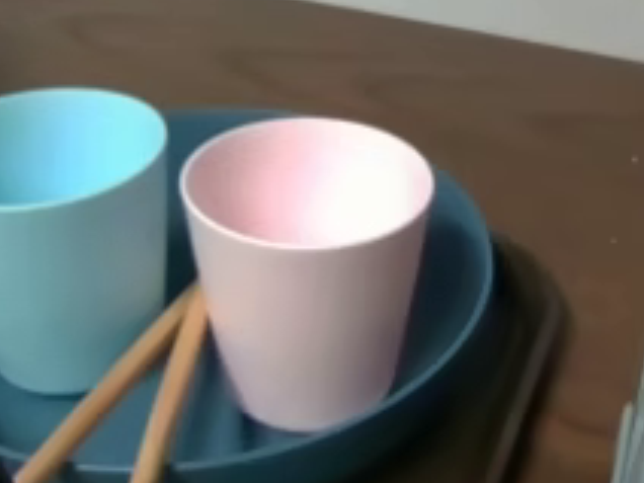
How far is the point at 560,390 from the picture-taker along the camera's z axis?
349 mm

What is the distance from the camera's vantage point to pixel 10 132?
345 mm

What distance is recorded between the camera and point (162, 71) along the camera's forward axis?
0.573 m

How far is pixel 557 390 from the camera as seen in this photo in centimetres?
34.9

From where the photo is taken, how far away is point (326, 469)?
293mm

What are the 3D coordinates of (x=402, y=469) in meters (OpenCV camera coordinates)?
(0.027, 0.073, 0.320)

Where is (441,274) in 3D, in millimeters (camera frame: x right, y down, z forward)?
(46, 12, 366)

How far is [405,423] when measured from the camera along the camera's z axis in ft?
1.008

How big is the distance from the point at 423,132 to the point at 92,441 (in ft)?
0.828

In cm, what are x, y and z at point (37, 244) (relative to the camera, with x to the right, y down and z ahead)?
(-7.9, 0.0, 29.6)

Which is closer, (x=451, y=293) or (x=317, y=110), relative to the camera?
(x=451, y=293)

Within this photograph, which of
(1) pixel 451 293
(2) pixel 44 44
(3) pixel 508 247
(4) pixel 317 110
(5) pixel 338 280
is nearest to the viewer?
(5) pixel 338 280

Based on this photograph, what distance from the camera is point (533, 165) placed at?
481 millimetres

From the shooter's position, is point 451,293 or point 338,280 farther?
point 451,293

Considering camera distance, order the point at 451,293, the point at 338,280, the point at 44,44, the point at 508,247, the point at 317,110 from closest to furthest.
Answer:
the point at 338,280 < the point at 451,293 < the point at 508,247 < the point at 317,110 < the point at 44,44

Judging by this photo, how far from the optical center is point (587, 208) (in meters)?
0.448

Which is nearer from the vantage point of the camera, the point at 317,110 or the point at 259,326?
the point at 259,326

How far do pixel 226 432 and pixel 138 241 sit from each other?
6.8 cm

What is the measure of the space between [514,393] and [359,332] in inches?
3.29

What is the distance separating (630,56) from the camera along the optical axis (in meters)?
0.583

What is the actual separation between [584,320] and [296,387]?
0.441 ft

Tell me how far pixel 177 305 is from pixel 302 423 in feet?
0.175

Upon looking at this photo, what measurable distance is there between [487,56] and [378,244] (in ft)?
1.136
